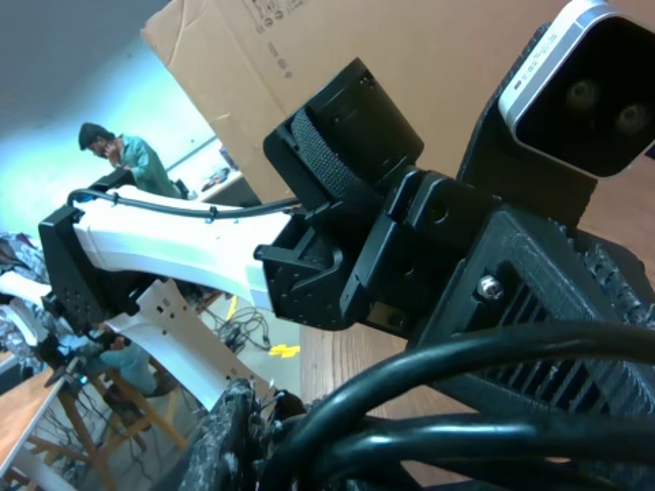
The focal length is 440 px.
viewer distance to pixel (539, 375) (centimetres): 12
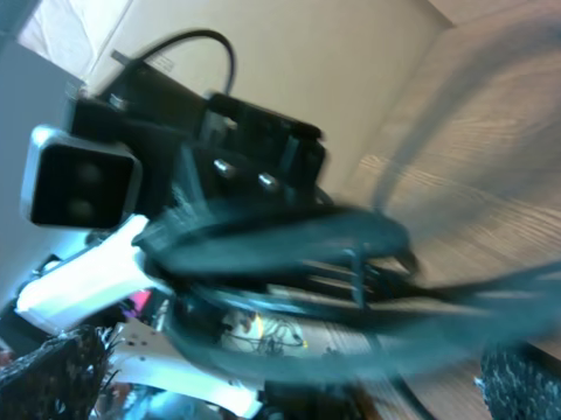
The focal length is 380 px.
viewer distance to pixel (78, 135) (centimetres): 17
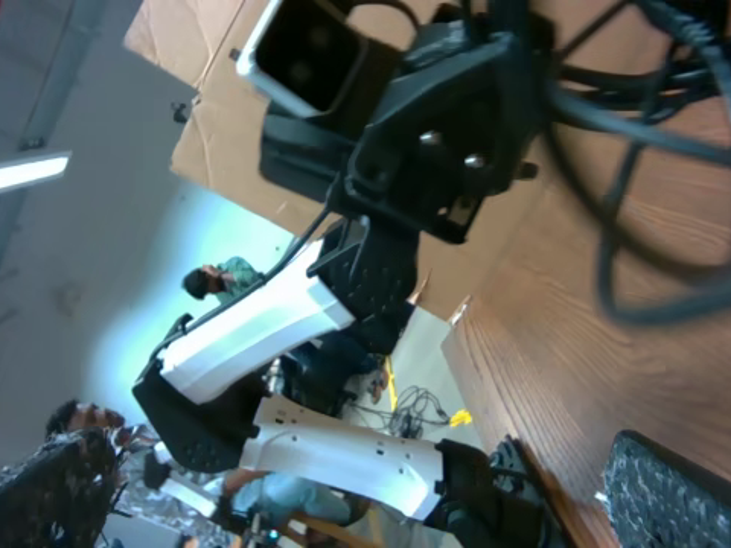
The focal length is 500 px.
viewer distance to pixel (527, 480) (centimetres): 60
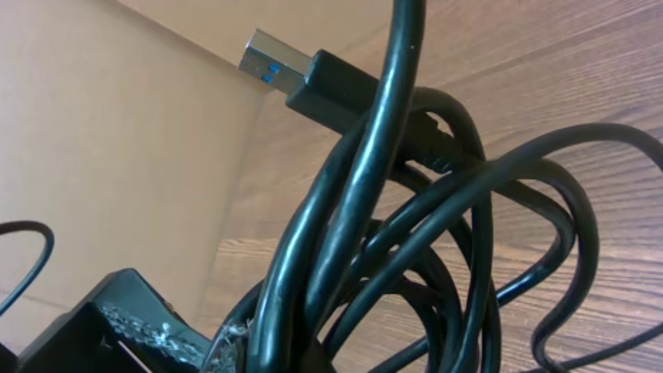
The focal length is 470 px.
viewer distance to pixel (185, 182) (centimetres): 104
